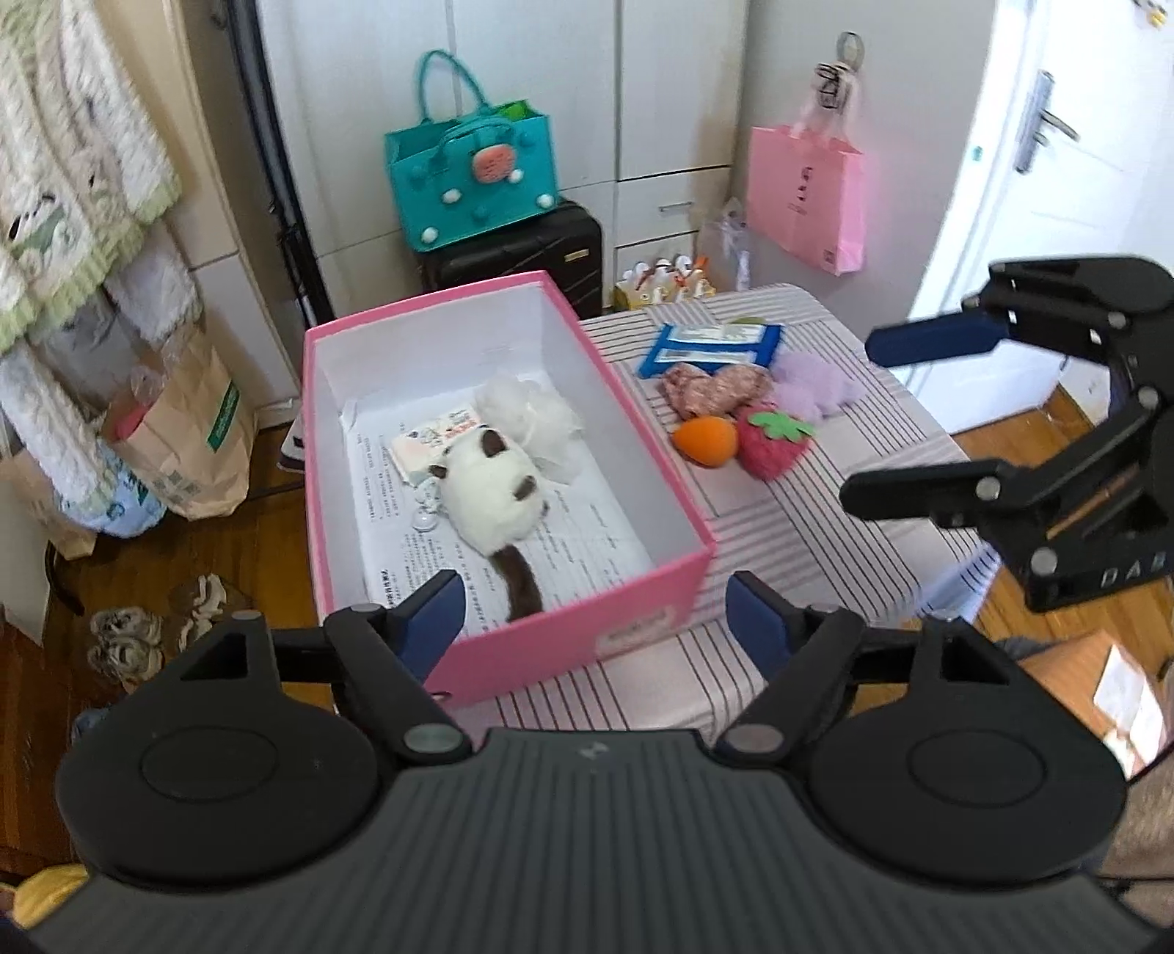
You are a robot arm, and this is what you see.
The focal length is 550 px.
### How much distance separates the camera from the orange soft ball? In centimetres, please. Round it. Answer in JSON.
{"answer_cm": 43}

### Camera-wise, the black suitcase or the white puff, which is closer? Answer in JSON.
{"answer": "white puff"}

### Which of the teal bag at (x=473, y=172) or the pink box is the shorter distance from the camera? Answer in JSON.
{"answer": "pink box"}

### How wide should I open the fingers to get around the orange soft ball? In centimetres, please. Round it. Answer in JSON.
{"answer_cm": 5}

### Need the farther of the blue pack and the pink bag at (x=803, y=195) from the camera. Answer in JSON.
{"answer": "pink bag"}

